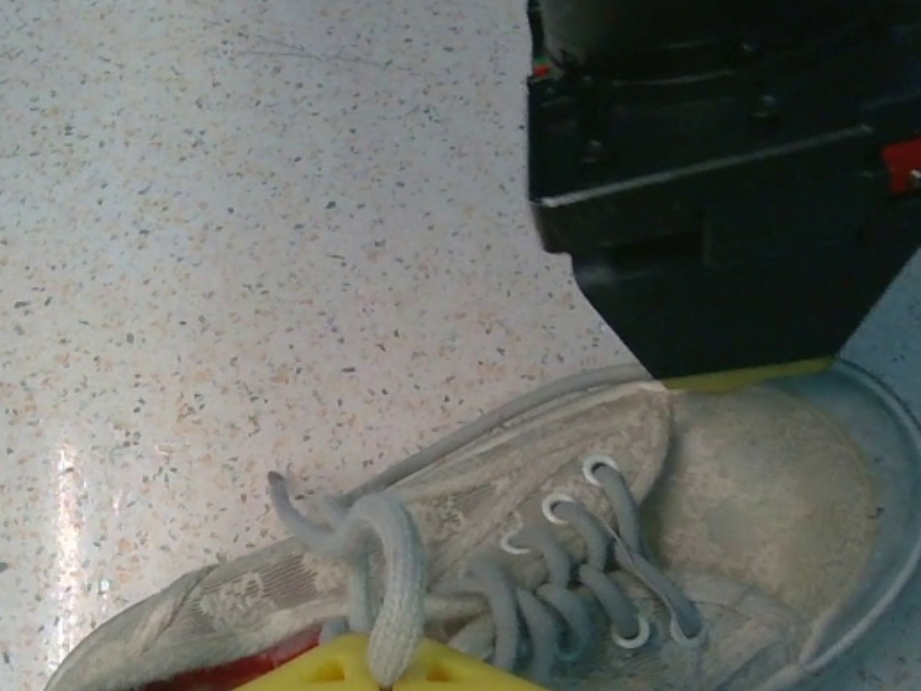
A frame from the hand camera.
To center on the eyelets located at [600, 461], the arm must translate right.
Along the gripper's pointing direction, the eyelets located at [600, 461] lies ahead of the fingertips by 8.9 cm.
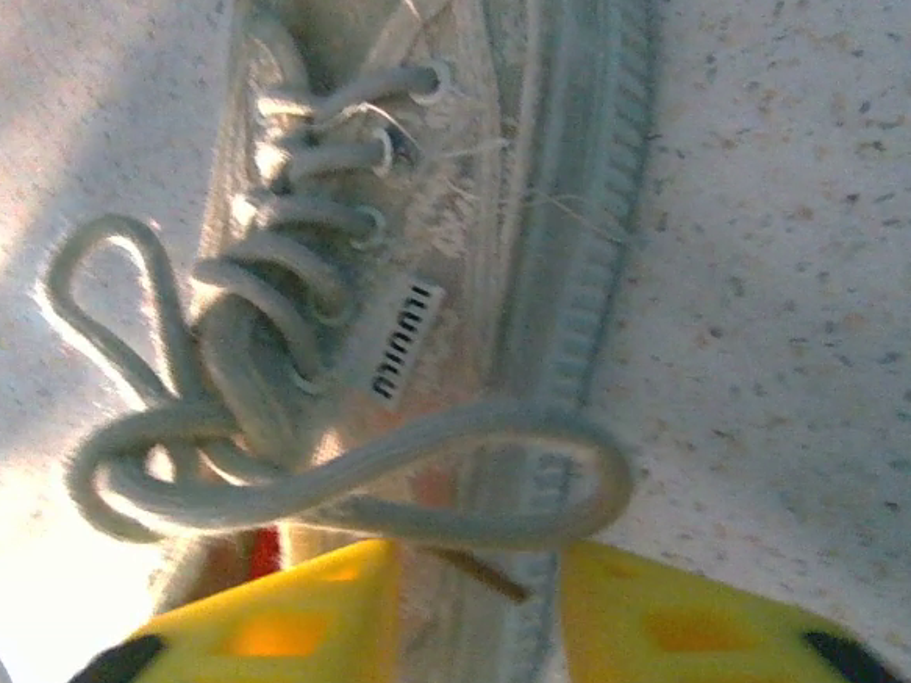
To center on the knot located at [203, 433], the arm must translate left.
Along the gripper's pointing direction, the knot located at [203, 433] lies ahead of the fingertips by 1.2 cm.
